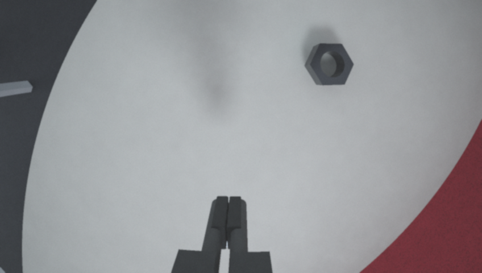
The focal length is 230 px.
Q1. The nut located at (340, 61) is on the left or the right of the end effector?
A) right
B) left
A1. A

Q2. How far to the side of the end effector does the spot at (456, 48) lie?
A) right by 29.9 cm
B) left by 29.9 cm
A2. A

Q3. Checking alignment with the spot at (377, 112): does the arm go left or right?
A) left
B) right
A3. B

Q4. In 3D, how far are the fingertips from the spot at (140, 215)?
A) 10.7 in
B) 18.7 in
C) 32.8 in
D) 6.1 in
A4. D

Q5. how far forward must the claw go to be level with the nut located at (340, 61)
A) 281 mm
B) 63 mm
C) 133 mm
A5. B

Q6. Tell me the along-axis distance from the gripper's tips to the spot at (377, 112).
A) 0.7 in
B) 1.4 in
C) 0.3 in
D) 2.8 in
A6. D

